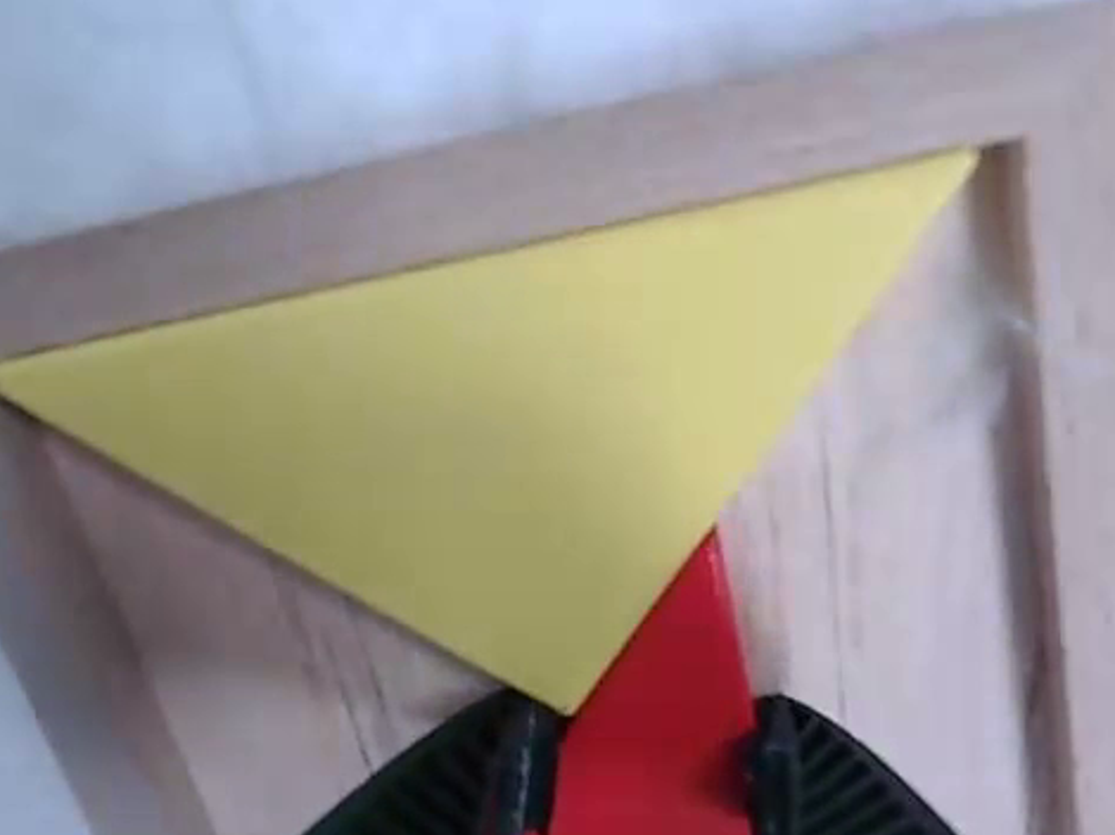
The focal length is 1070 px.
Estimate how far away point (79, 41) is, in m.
0.116
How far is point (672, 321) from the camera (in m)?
0.122
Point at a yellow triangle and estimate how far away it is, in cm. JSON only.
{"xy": [492, 442], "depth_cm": 12.9}
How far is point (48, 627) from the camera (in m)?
0.141
